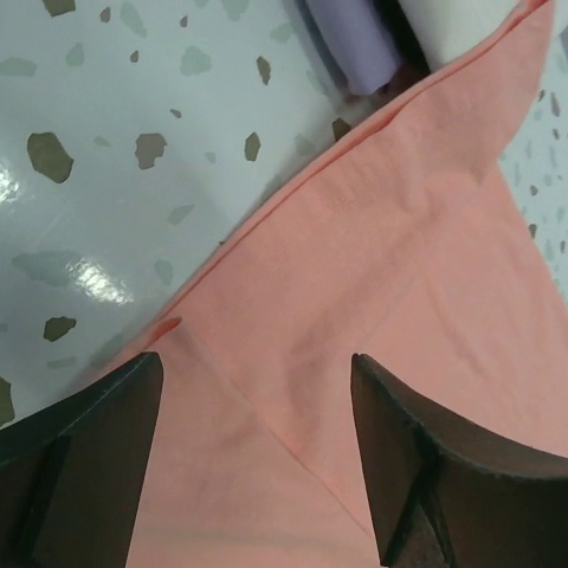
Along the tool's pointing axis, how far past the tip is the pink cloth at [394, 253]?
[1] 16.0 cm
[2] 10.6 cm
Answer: [2]
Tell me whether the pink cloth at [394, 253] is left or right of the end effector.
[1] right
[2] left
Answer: [1]
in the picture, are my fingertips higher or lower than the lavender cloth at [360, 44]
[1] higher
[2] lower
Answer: [2]
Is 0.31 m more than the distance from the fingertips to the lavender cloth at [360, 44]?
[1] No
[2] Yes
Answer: [2]
